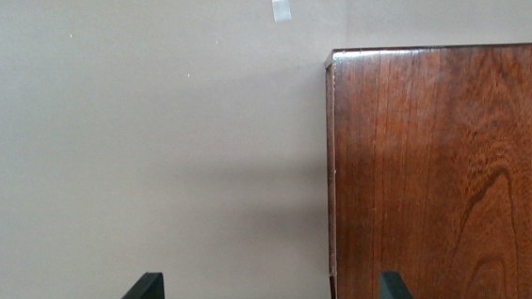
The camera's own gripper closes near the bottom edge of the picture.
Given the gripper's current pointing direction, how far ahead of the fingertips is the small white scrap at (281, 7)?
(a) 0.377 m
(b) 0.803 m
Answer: a
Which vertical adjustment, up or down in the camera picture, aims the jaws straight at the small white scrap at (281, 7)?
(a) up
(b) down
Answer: a
